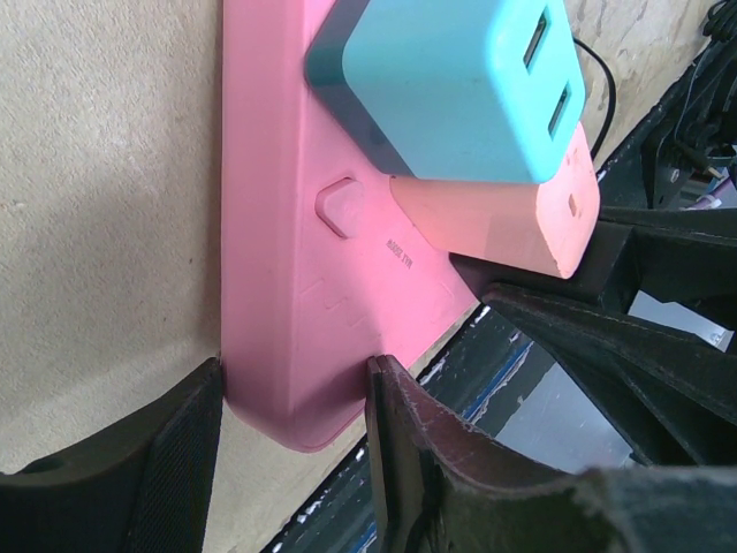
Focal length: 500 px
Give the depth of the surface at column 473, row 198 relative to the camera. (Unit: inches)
The depth is 4.7in.
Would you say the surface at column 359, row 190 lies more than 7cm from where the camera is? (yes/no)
Yes
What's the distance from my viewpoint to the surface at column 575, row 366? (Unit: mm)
About 163mm from the camera.
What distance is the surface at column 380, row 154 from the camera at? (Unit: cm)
Looks like 11.8cm.
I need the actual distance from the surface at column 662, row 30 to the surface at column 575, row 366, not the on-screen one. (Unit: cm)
I get 23.7cm.
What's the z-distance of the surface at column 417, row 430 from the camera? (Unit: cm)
Around 9.2cm.
